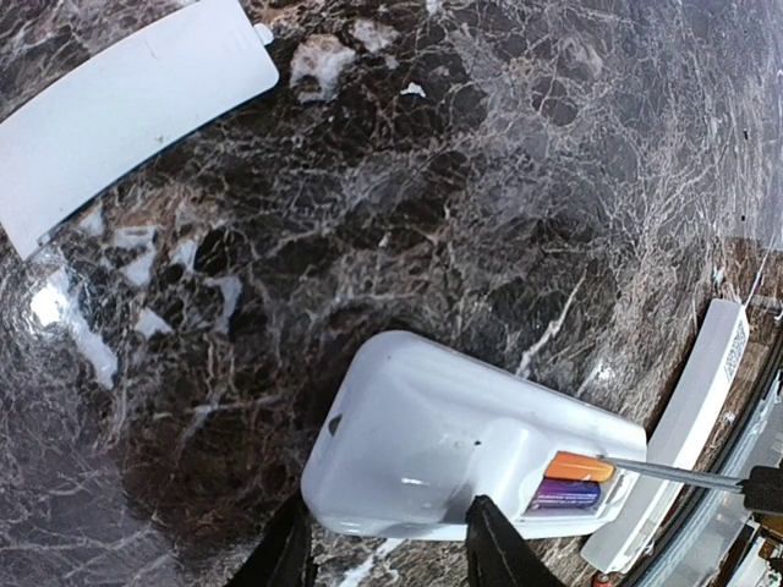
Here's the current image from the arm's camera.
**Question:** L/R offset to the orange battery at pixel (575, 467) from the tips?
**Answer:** 0.06m right

